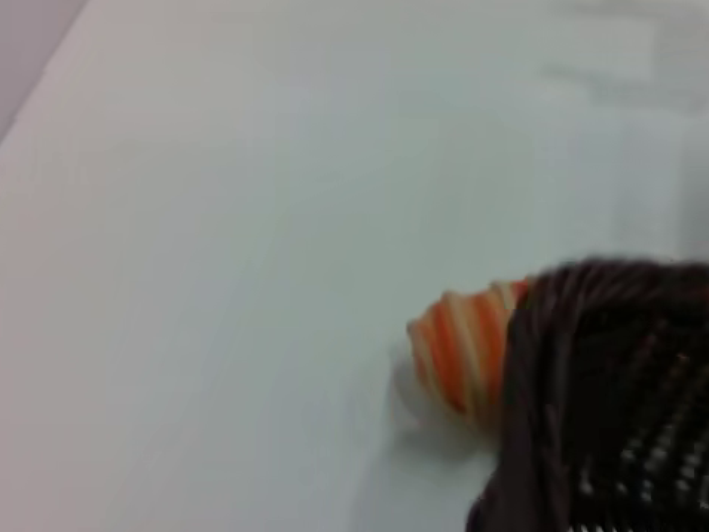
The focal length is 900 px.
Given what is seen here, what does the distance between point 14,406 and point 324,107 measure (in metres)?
0.207

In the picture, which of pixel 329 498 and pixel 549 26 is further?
pixel 549 26

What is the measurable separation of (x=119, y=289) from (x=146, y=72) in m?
0.145

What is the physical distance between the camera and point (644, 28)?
1.603ft

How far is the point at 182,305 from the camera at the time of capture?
1.286 feet

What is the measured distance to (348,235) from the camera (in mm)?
411

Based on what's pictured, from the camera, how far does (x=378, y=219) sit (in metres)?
0.416

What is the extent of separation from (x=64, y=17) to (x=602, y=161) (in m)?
0.297

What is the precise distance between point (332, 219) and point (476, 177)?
0.072 meters

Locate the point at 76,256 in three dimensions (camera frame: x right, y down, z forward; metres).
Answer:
(-0.125, -0.004, 0.414)

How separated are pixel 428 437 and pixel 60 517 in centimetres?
13.9

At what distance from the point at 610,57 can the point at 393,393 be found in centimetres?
23.0

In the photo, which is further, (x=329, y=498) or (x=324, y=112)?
(x=324, y=112)

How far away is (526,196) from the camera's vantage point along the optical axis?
1.376 feet

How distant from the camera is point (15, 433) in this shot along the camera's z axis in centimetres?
35.8

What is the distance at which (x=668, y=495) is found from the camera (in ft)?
1.015

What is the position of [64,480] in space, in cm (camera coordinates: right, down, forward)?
(-10.9, 8.1, 34.4)

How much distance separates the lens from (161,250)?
1.352 ft

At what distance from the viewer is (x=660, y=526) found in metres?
0.302

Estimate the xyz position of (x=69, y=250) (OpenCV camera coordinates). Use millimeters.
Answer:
(-129, -7, 416)

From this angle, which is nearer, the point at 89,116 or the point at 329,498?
the point at 329,498
